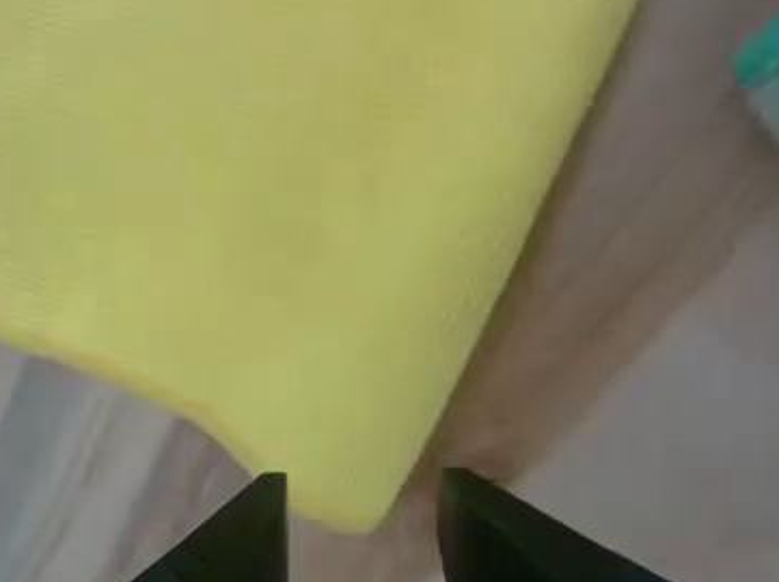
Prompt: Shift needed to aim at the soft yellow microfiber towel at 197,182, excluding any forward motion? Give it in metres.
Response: Left by 0.033 meters, up by 0.043 meters.

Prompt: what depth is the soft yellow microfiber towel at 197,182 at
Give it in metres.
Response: 0.165 meters.

